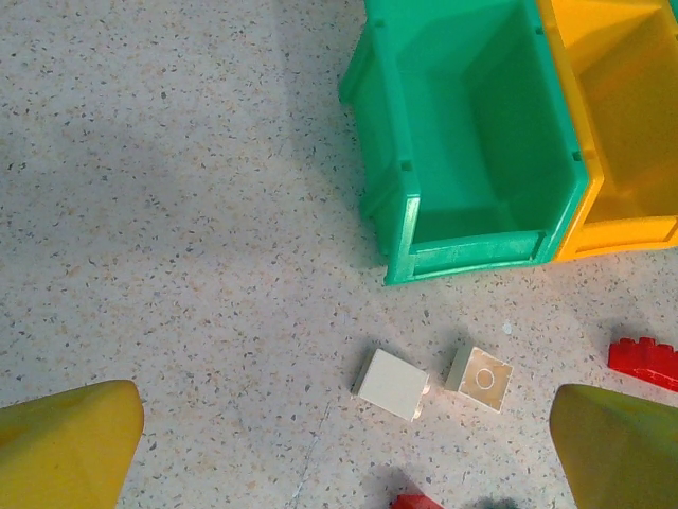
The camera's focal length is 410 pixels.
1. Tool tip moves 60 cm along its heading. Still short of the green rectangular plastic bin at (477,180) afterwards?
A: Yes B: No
B
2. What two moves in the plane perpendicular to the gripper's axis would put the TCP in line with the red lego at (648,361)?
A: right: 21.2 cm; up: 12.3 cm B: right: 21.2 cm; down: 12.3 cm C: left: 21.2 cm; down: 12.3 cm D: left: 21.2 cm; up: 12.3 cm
B
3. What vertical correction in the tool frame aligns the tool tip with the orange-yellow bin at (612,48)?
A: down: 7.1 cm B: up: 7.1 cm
B
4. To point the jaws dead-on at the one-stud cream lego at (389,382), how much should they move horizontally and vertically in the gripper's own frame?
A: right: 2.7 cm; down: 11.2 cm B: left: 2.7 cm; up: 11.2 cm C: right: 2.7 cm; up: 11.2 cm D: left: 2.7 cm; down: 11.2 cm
A
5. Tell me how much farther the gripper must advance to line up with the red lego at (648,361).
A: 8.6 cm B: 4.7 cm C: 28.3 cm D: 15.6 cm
D
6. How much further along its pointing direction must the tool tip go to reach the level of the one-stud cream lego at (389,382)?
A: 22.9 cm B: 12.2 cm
B
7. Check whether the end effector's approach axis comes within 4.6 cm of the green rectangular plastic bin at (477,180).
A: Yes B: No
B
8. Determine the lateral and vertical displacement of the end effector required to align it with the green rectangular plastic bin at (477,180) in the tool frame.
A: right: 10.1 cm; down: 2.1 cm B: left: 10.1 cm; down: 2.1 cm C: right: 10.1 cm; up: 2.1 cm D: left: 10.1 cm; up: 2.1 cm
A
